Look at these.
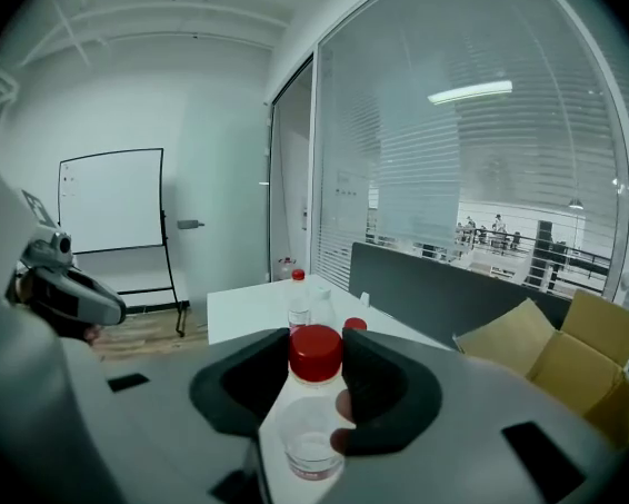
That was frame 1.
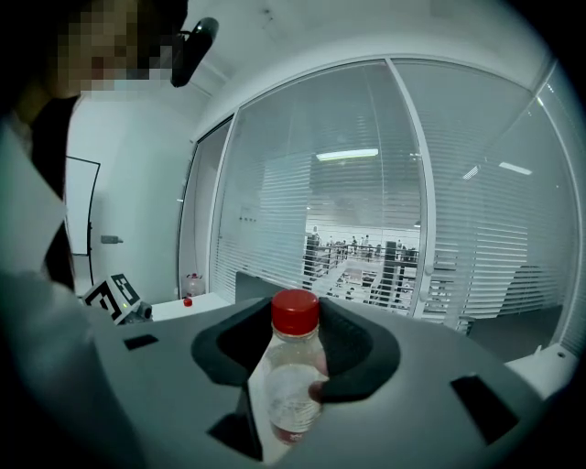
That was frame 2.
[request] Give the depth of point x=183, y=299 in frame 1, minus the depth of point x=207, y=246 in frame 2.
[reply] 46.7 centimetres
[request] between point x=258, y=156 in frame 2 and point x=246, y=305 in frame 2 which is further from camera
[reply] point x=258, y=156 in frame 2
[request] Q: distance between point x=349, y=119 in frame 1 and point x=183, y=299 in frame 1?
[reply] 203.0 centimetres
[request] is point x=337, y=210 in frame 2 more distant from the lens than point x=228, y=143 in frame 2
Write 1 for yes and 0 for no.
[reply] 0
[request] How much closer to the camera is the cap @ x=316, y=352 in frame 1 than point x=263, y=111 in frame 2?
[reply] 74.1 centimetres
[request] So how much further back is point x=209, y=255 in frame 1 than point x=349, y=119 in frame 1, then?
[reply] 77.3 centimetres
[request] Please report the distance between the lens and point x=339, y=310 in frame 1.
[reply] 62.7 centimetres
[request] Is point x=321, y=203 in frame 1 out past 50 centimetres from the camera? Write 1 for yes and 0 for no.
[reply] 1
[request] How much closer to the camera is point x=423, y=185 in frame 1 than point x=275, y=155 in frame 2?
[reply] 26.1 centimetres
